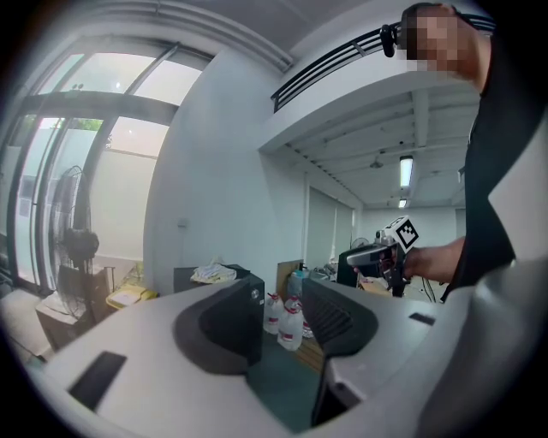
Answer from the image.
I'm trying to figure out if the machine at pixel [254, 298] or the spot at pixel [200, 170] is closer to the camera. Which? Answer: The machine at pixel [254, 298].
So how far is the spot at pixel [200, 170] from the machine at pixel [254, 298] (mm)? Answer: Around 1346mm.
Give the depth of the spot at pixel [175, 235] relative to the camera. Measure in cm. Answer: Around 109.3cm.
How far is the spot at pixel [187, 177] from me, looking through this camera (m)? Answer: Around 1.165m.
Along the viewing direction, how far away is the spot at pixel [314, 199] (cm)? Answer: Around 290.5cm.
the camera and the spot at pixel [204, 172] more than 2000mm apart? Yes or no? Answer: No.
